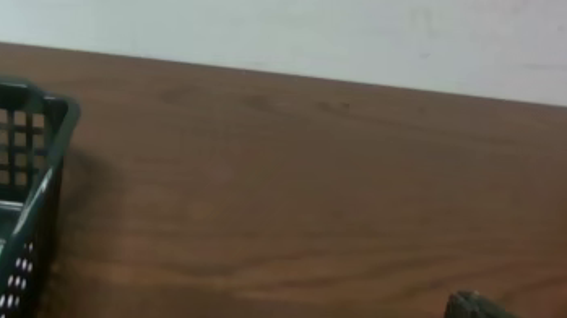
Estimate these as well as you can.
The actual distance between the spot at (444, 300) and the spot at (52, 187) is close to 258 millimeters.
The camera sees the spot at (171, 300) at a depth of 313 millimeters.
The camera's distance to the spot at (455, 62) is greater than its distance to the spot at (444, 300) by 292 millimeters.
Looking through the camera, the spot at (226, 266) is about 348 millimeters away.
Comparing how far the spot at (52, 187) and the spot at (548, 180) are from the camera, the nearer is the spot at (52, 187).
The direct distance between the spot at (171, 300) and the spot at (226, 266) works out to 48 millimeters.
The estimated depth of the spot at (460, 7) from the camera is 621 millimeters.
